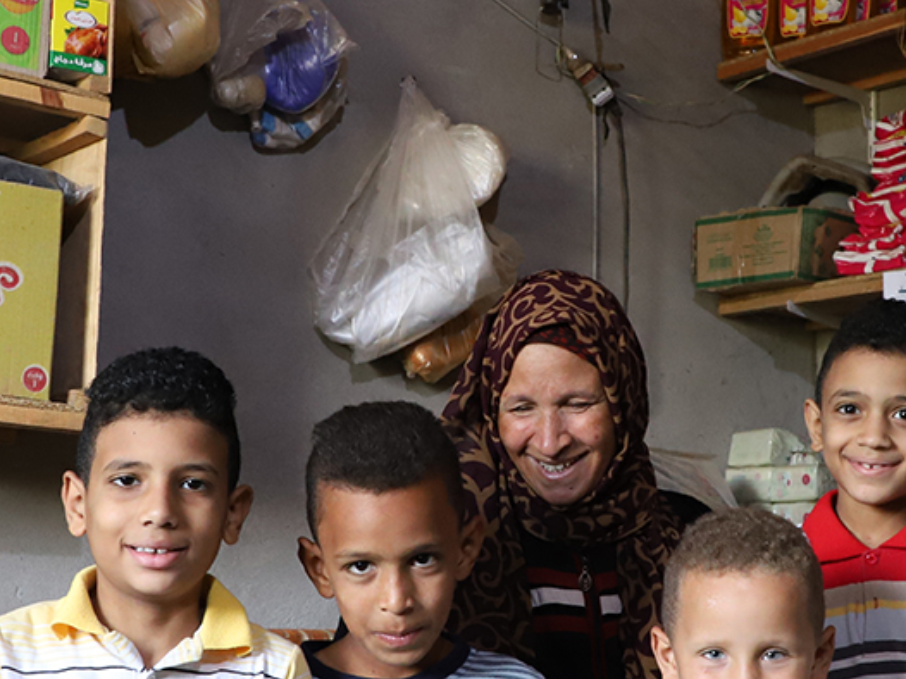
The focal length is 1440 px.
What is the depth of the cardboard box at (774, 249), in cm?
327.9
